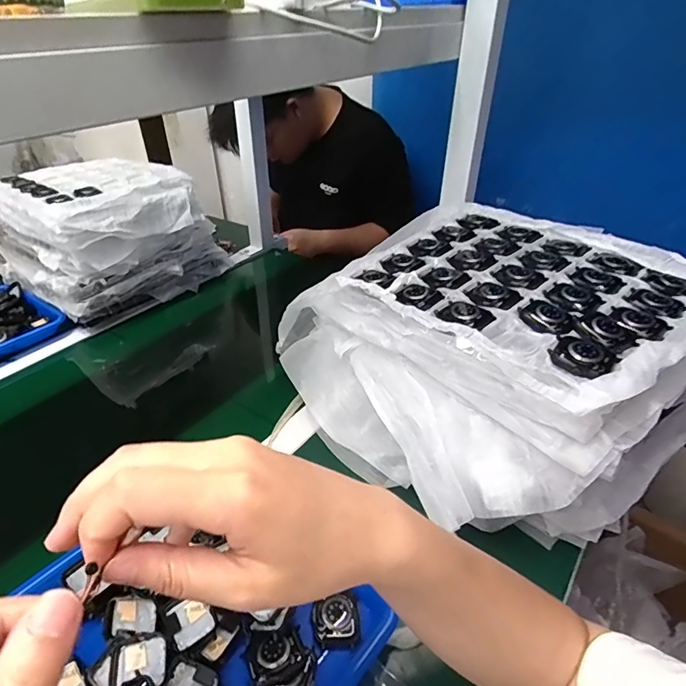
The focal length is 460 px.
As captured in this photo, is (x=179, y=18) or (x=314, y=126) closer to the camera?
(x=179, y=18)

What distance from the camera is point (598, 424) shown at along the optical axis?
0.35 meters

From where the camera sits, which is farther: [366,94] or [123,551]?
[366,94]

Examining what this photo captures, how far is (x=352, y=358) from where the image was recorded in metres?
0.50

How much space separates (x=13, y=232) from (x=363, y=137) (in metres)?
0.75

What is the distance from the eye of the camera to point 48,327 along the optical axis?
0.70 m

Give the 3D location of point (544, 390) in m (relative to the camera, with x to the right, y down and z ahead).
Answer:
(0.149, 0.036, 0.354)

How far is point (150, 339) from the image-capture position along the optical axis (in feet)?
2.63

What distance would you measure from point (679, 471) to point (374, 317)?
913mm

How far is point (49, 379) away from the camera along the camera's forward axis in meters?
1.09

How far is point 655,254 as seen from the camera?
0.46 metres

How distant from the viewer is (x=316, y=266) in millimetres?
966

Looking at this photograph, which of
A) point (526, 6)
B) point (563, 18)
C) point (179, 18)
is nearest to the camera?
point (179, 18)

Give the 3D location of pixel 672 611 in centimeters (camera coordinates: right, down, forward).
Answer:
(58.0, 47.6, 84.8)

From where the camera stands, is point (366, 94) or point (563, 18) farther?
point (366, 94)

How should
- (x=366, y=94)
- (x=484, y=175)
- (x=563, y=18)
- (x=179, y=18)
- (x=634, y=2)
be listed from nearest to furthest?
(x=179, y=18) < (x=634, y=2) < (x=563, y=18) < (x=484, y=175) < (x=366, y=94)

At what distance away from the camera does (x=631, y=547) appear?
885mm

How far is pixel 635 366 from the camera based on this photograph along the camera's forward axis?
353mm

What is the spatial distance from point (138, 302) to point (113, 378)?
0.18 metres

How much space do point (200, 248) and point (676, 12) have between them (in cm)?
68.7

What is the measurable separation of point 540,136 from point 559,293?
0.49 meters

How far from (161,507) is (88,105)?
481 mm

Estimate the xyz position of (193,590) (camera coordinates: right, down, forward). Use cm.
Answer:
(-5.8, 9.6, 16.9)
